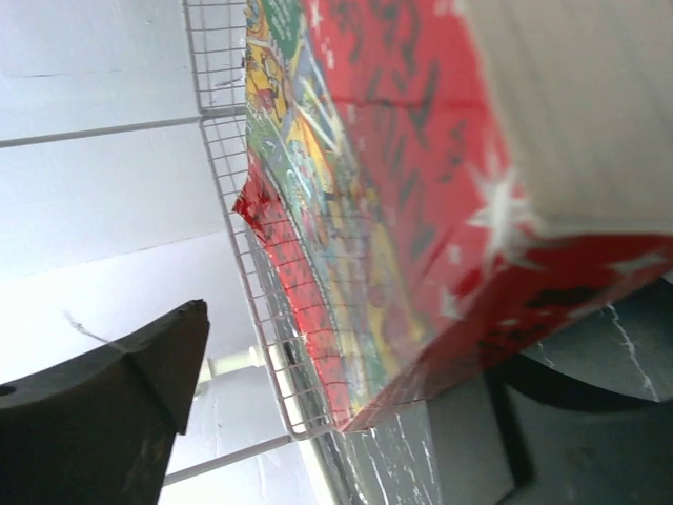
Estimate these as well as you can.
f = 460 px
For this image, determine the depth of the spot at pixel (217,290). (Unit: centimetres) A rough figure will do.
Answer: Roughly 80 cm.
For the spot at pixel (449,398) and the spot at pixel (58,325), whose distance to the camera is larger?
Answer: The spot at pixel (58,325), by depth.
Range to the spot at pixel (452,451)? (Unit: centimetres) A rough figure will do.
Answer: About 11 cm.
